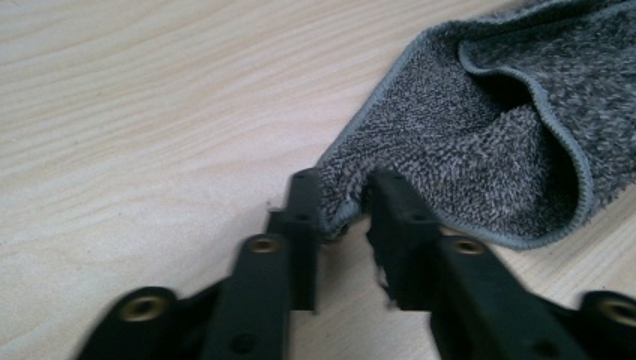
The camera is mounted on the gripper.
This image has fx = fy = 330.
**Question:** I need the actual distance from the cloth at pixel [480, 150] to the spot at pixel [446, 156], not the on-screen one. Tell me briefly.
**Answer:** That's roughly 0.012 m.

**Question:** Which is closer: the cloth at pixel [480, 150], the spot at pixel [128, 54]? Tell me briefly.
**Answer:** Should be the cloth at pixel [480, 150].

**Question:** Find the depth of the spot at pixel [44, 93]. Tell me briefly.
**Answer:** Close to 0.146 m.

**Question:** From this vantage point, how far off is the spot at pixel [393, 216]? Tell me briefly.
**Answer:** About 0.074 m from the camera.

